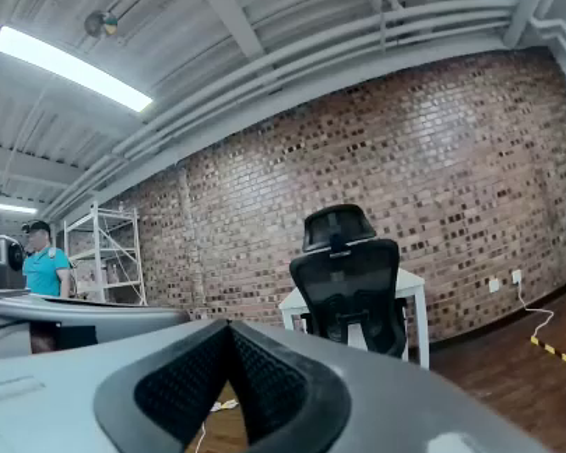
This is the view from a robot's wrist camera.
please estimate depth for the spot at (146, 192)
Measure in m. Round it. ~2.3 m
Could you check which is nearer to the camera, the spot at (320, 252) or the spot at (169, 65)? the spot at (320, 252)
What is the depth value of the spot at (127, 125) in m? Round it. ~1.8 m
